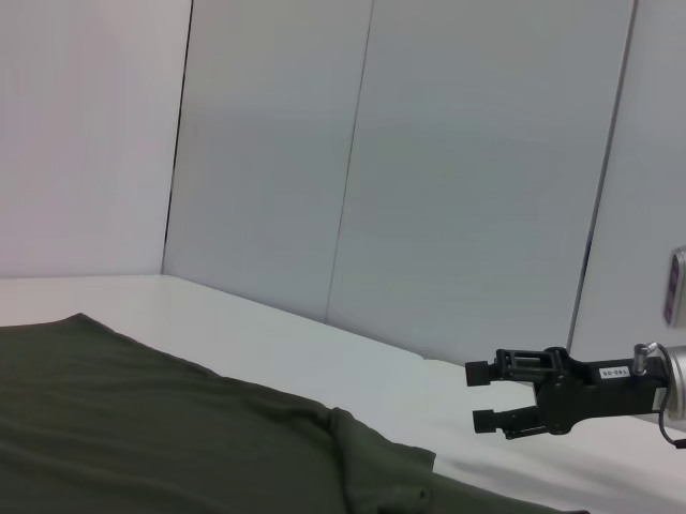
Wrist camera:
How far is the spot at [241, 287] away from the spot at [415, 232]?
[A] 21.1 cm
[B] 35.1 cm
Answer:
B
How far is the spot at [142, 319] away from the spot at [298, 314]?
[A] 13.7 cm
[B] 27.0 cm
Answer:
B
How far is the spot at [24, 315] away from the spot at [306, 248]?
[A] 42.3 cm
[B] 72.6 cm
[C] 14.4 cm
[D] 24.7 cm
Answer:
A
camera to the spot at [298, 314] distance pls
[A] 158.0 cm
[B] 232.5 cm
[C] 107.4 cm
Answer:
C
